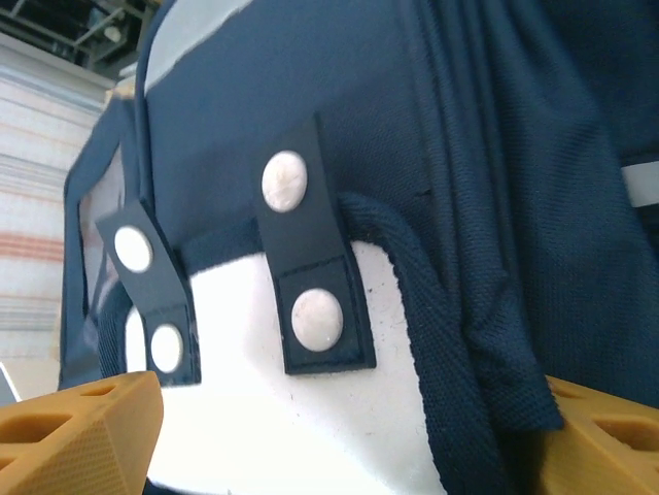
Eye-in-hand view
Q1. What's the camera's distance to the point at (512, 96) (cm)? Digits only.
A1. 10.0

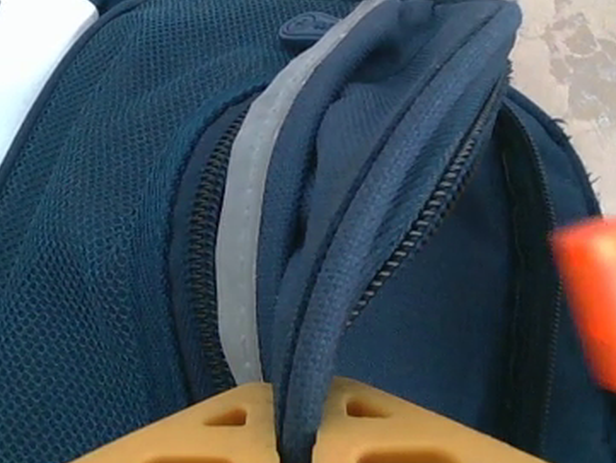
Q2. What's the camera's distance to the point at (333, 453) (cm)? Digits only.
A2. 7.2

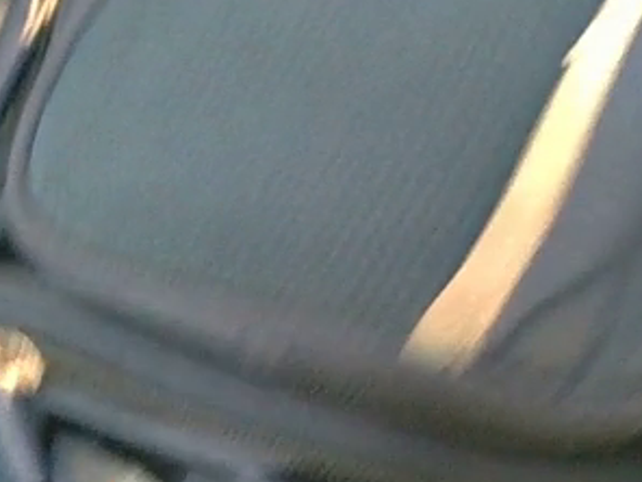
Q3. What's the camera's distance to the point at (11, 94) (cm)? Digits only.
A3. 23.7

